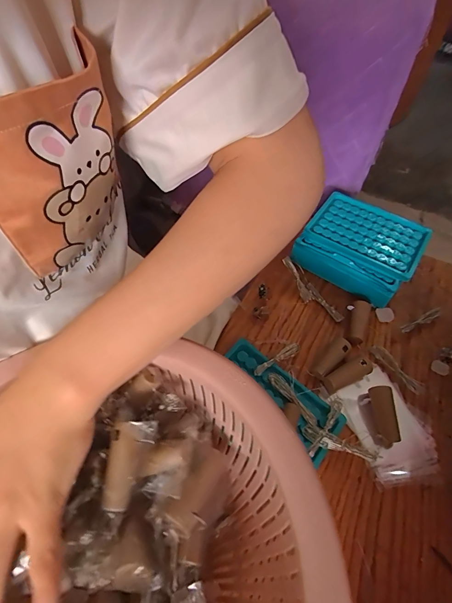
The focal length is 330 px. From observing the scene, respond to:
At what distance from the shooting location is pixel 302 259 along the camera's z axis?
0.431 metres

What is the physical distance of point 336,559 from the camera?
14.3 cm

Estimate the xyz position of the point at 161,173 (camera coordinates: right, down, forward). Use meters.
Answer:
(-0.045, -0.090, 0.229)

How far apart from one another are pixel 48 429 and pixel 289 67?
0.817 feet

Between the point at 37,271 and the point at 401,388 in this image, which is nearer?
the point at 37,271

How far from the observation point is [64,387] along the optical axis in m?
0.185

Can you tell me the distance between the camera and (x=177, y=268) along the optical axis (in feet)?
0.663

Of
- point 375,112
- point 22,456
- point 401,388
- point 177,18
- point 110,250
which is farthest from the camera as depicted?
point 375,112

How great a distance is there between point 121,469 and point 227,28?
253 mm

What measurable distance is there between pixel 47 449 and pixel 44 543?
0.152 feet

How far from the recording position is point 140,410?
241mm

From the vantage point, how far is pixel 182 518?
0.655 ft

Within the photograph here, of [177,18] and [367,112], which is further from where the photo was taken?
[367,112]

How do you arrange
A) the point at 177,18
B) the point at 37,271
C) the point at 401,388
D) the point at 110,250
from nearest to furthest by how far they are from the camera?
1. the point at 177,18
2. the point at 37,271
3. the point at 110,250
4. the point at 401,388

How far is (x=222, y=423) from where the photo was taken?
0.794 feet

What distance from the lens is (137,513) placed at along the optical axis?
209 millimetres

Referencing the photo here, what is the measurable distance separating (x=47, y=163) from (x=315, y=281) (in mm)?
336

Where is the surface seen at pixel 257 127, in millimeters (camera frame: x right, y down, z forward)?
(18, -99, 185)

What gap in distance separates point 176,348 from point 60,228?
108mm

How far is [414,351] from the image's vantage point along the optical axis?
37.1cm

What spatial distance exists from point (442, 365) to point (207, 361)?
294 millimetres

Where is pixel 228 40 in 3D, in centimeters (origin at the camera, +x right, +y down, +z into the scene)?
(0.2, -13.2, 16.6)

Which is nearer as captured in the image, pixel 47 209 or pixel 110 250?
pixel 47 209
